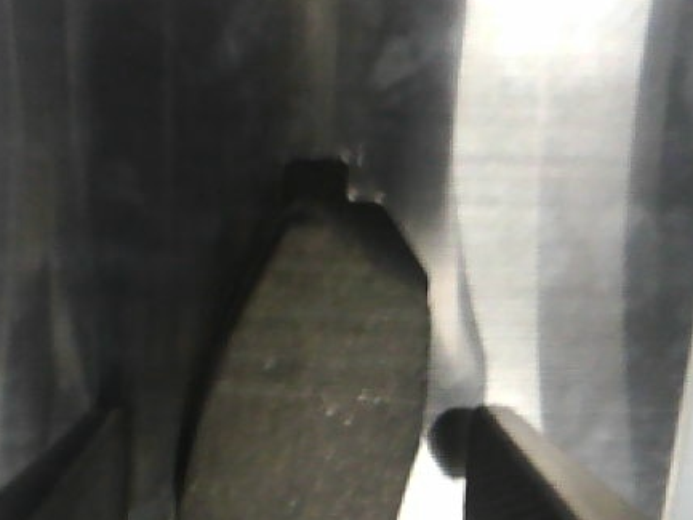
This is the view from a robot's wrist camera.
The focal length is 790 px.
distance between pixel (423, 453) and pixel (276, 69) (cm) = 6.9
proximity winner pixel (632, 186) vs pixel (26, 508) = pixel (26, 508)
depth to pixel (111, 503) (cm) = 11.4
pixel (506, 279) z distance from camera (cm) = 13.4
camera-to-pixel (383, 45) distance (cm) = 12.2
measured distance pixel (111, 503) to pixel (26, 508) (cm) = 3.0
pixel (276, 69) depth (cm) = 12.0
